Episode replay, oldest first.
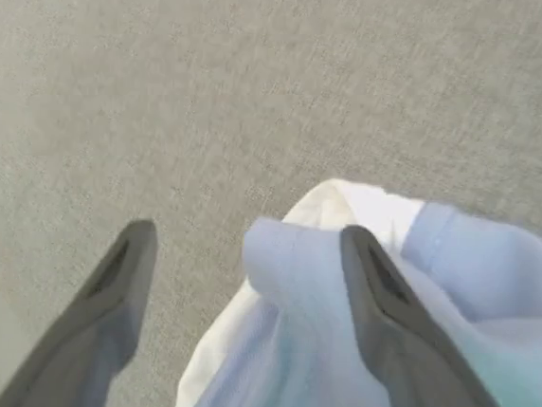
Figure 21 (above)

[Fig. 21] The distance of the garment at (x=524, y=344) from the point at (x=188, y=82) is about 17 centimeters.
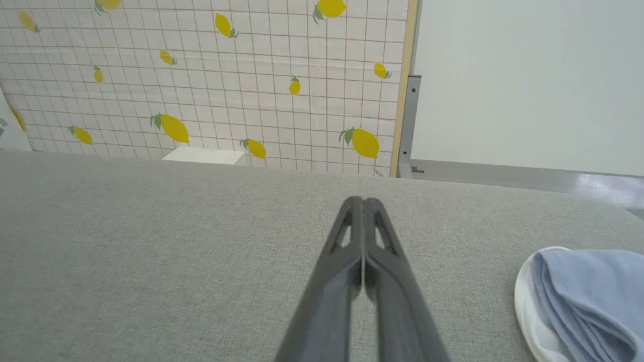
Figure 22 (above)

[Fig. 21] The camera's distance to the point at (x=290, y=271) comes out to 14 centimeters.
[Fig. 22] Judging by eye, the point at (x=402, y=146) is 102 centimeters from the camera.
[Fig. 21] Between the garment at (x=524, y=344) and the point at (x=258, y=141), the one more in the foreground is the garment at (x=524, y=344).
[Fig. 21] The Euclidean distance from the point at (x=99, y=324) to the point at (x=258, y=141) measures 13 centimeters.
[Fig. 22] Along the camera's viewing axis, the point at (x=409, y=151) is 106 centimeters out.
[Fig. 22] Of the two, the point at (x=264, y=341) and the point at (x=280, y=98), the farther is the point at (x=280, y=98).
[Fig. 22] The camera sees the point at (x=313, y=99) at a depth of 91 centimeters.
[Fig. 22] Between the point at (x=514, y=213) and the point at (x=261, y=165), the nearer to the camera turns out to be the point at (x=514, y=213).
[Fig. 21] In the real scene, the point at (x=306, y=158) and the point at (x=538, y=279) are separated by 9 centimeters, point to point.
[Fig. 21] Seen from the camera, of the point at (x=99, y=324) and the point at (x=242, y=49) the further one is the point at (x=242, y=49).
